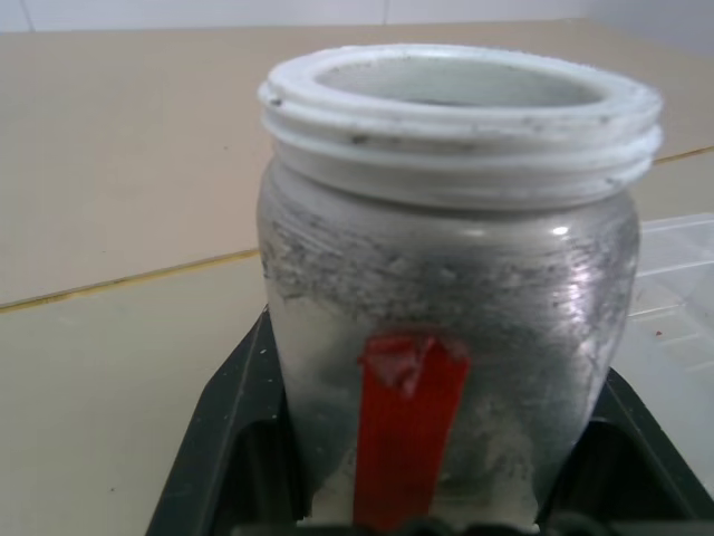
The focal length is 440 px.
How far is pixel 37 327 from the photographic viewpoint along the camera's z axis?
5.44 inches

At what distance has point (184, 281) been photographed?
158mm

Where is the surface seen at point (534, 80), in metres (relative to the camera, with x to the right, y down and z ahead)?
(0.026, -0.028, 0.064)

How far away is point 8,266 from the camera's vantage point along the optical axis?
158 mm

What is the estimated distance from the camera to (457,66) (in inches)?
2.65

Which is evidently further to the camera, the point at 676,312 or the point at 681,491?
the point at 676,312

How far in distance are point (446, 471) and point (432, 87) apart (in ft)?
0.180

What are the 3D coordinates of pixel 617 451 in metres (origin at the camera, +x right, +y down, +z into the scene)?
(0.036, 0.026, 0.061)

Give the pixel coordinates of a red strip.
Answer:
(407,429)

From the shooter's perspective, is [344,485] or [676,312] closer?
[344,485]

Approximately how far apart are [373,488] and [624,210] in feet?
0.166

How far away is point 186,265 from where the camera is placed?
0.166 metres

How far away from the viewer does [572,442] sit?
0.198ft

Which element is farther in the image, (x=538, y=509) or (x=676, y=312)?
(x=676, y=312)

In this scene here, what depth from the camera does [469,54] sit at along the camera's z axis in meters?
0.068

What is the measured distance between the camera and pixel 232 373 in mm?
66

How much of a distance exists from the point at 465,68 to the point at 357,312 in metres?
0.042
